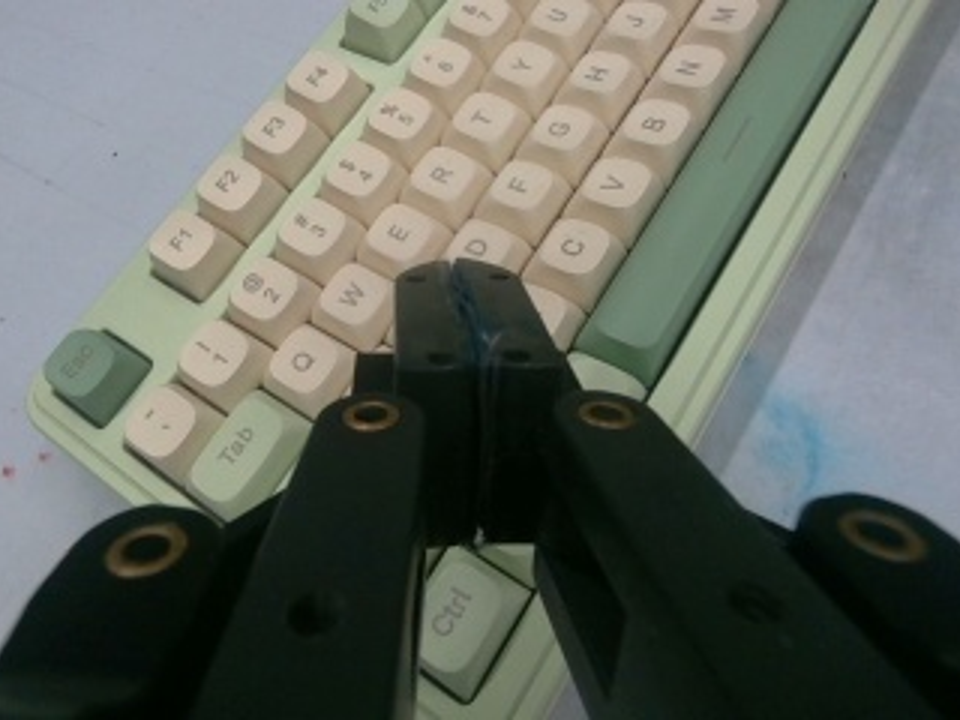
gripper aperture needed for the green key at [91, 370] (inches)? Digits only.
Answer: 0.8
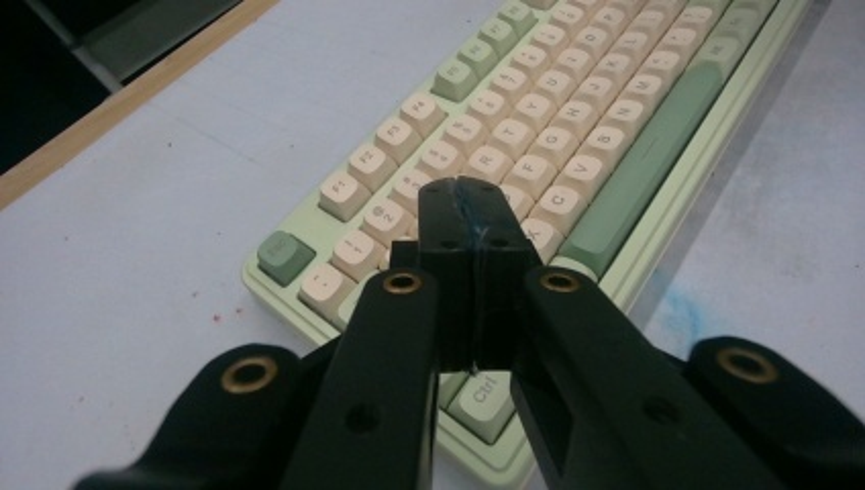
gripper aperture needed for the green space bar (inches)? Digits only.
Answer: 0.7
